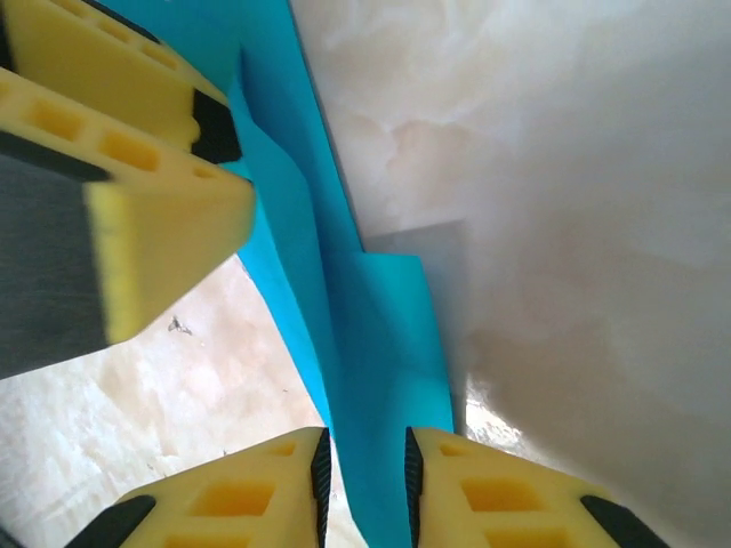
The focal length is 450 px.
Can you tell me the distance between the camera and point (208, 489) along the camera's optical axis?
68 mm

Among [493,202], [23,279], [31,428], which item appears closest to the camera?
[23,279]

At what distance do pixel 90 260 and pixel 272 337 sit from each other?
7.4 cm

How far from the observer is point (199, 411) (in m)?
0.177

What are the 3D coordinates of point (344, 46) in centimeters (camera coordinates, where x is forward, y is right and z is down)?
(10.9, -0.5, -5.7)

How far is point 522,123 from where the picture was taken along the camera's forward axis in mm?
88

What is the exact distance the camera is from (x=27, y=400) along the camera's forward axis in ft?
1.009

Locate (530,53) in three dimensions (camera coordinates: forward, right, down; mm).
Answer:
(85, 31, -43)

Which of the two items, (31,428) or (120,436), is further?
(31,428)

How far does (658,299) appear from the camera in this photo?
0.080m

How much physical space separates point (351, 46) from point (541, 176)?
0.185ft

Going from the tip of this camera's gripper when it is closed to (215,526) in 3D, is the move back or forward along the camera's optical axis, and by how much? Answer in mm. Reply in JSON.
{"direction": "back", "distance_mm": 35}

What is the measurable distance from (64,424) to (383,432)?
24.7 centimetres

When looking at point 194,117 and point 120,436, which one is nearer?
point 194,117

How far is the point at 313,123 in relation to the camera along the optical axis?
0.117m

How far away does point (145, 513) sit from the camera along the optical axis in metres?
0.060

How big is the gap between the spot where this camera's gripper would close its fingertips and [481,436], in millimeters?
29

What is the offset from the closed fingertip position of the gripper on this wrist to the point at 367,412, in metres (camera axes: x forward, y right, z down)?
(0.027, 0.000, 0.001)

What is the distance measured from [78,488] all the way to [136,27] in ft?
0.907

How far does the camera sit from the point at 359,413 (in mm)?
122

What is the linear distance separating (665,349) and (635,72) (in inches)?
1.93

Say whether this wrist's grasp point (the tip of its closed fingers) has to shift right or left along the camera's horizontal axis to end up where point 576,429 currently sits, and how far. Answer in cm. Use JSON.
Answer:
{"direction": "right", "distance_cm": 4.3}

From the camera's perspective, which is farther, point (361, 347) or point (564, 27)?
point (361, 347)

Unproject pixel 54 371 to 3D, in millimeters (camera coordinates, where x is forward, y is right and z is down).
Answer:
(266, -187, 56)

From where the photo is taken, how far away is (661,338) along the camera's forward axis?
3.16 inches

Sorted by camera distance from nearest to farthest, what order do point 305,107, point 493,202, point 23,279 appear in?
point 23,279 < point 493,202 < point 305,107

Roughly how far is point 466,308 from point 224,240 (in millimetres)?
56
